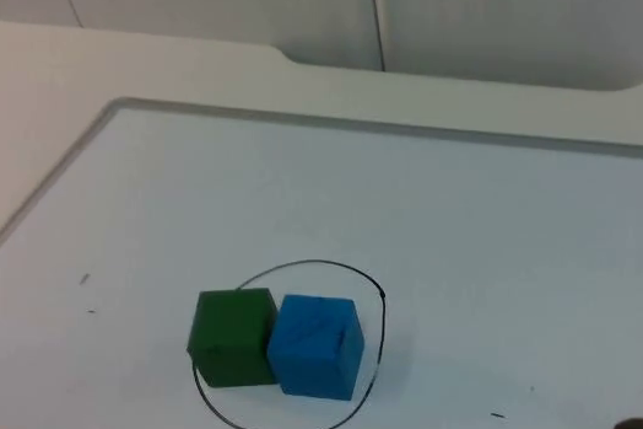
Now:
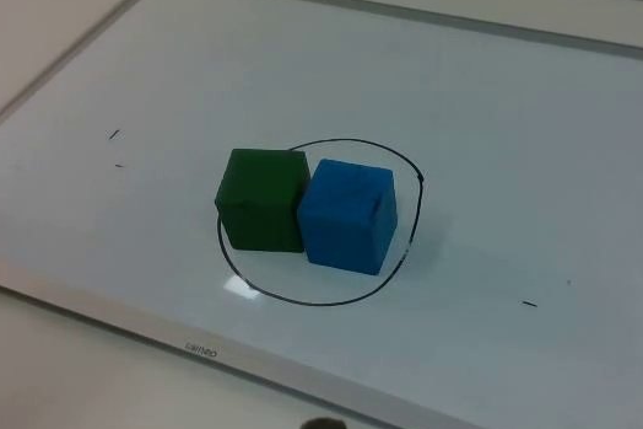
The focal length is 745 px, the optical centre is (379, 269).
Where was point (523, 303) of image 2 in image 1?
[491, 414]
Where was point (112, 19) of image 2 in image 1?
[73, 158]
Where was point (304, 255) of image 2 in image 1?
[278, 386]
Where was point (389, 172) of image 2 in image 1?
[350, 302]
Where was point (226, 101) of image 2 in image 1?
[190, 233]
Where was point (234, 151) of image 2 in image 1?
[202, 295]
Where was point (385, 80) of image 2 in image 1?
[340, 196]
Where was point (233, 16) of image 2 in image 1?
[190, 145]
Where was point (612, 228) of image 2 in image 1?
[568, 327]
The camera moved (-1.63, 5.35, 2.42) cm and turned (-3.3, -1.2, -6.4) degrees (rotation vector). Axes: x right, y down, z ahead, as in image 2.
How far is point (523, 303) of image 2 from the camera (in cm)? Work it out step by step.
In image 1: (491, 414)
Lens distortion: small
Without the rotation = (491, 414) rotated by (3.3, 1.2, 6.4) degrees = (491, 383)
Disparity in y = 383 − 303 = 80 px
Pixels from centre = 383 − 269 = 114 px
Depth = (focal length × move down − pixels from centre × move ahead) / disparity = (745 × 5.35 − 114 × 2.42) / 80 = (3985.75 − 275.88) / 80 = 3709.87 / 80 = 46.4 cm
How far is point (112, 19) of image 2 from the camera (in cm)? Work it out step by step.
In image 1: (73, 158)
Lens distortion: small
Without the rotation = (73, 158) rotated by (3.3, 1.2, 6.4) degrees = (104, 82)
Disparity in y = 82 − 19 = 63 px
Pixels from centre = 82 − 269 = -187 px
Depth = (focal length × move down − pixels from centre × move ahead) / disparity = (745 × 5.35 − (-187) × 2.42) / 63 = (3985.75 − (-452.54)) / 63 = 4438.29 / 63 = 70.4 cm
